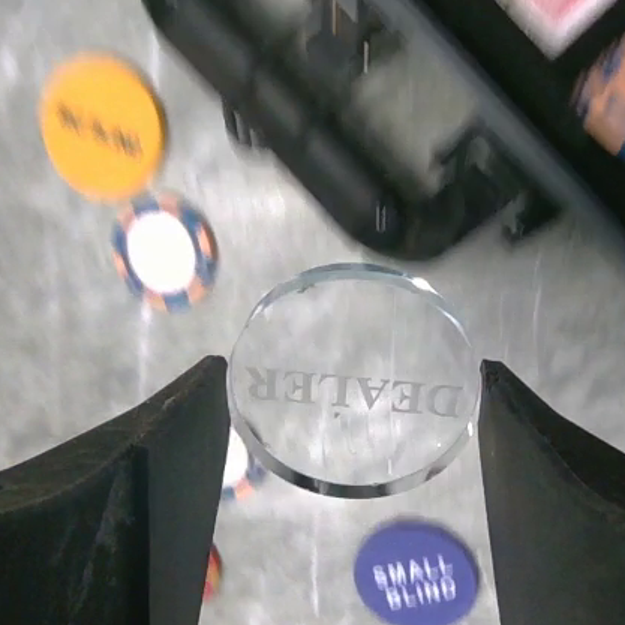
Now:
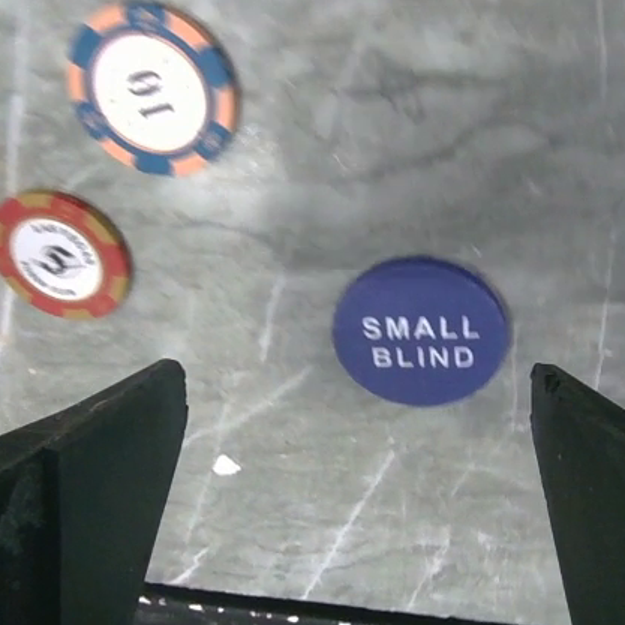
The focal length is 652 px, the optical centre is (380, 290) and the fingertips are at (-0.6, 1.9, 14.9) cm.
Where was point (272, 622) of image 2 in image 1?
out of view
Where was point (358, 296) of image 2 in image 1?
[366, 550]
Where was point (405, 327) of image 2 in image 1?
[402, 570]
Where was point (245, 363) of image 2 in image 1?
[305, 618]
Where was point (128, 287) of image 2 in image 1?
[220, 579]
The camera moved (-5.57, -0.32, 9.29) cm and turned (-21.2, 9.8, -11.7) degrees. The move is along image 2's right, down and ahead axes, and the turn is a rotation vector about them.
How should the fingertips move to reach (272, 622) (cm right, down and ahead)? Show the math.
In image 1: out of view, so can't triangulate
Estimated depth: about 26.5 cm
Right of the camera = (x - centre x) * depth / focal length = (272 - 380) * 26.5 / 652 = -4.4 cm
Down from the camera = (y - centre y) * depth / focal length = (622 - 290) * 26.5 / 652 = 13.5 cm
From the fingertips = (right, down, depth) - fingertips = (-4.4, 13.5, 26.5) - (-0.6, 1.9, 14.9) = (-3.8, 11.6, 11.6) cm
Is that point where the fingertips would close? no
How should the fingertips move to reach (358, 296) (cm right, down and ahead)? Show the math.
In image 1: (366, 550)
Lens distortion: small
Without the rotation = (366, 550) rotated by (21.2, -9.8, 11.7) degrees = (231, 281)
Disparity in x = 231 - 358 = -127 px
Pixels from centre = 231 - 380 = -149 px
Depth = (focal length * move right - pixels from centre * move ahead) / disparity = (652 * (-5.57) - (-149) * 9.29) / (-127) = (-3631.64 - (-1384.21)) / (-127) = -2247.43 / (-127) = 17.7 cm
Right of the camera = (x - centre x) * depth / focal length = (358 - 380) * 17.7 / 652 = -0.6 cm
Down from the camera = (y - centre y) * depth / focal length = (296 - 290) * 17.7 / 652 = 0.2 cm
From the fingertips = (right, down, depth) - fingertips = (-0.6, 0.2, 17.7) - (-0.6, 1.9, 14.9) = (0.0, -1.7, 2.8) cm
Is that point where the fingertips would close? no
